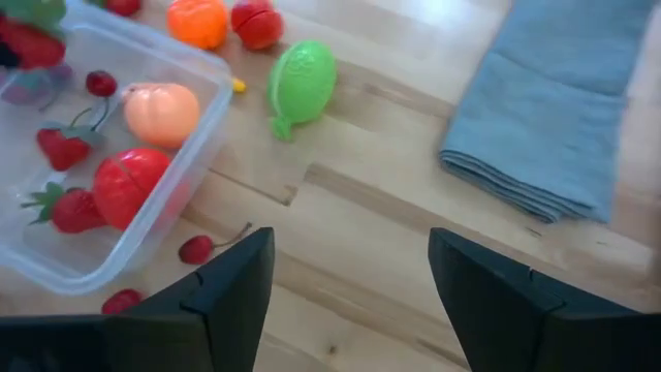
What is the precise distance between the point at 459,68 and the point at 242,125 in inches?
7.96

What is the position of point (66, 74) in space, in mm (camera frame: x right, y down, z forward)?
(-241, -101, 305)

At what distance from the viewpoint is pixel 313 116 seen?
0.270 m

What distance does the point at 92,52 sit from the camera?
0.315 m

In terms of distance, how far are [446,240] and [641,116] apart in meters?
0.318

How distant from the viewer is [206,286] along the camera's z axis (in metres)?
0.066

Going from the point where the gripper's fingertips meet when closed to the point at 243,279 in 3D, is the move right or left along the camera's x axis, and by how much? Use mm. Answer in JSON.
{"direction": "left", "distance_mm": 29}

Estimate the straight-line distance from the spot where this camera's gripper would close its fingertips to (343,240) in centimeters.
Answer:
15.0

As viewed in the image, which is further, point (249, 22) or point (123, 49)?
point (123, 49)

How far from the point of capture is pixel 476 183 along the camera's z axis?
267 millimetres

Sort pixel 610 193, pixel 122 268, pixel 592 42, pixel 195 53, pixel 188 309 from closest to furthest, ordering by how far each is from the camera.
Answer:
pixel 188 309 < pixel 122 268 < pixel 195 53 < pixel 610 193 < pixel 592 42

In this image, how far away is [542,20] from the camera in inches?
12.29

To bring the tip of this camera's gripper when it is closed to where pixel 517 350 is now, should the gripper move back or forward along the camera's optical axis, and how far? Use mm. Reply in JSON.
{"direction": "back", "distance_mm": 42}

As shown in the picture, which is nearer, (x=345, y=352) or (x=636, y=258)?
(x=345, y=352)

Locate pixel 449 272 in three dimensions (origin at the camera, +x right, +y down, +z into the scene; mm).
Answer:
(33, 24, 93)

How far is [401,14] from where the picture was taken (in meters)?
0.328

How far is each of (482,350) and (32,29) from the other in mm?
277

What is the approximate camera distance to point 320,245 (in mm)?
256

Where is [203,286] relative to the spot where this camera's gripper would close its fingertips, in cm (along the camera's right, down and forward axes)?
(-3.5, 0.2, -4.3)

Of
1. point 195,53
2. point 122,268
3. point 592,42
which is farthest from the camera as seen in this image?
point 592,42

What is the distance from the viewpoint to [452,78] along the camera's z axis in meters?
0.304

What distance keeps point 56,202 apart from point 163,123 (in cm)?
9.5

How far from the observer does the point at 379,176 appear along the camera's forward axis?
274mm

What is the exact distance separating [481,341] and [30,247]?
31.8 cm

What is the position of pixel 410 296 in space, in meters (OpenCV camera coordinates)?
(0.058, 0.080, 0.244)

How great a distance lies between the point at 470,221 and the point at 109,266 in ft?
0.798
